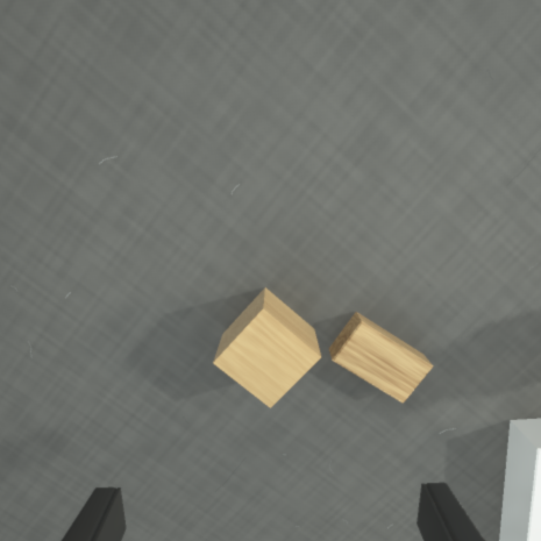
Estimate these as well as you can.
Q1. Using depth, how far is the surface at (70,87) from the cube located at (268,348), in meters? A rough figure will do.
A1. 0.17 m.

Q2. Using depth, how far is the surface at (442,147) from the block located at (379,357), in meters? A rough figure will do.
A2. 0.12 m.

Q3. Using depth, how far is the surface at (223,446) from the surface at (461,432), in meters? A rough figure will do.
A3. 0.15 m.

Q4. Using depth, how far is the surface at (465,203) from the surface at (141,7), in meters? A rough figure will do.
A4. 0.20 m.

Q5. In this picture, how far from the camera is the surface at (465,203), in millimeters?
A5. 227 mm.

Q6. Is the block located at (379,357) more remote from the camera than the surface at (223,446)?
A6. No.

